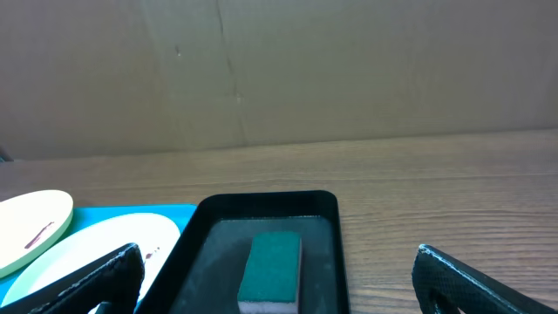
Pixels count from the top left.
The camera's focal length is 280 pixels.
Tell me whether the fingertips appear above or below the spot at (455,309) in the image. above
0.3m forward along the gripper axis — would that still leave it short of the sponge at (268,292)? no
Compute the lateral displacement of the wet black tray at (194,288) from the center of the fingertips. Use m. 0.092m left
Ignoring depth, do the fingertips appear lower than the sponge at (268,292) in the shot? no
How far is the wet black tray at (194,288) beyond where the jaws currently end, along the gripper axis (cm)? approx. 15.1cm
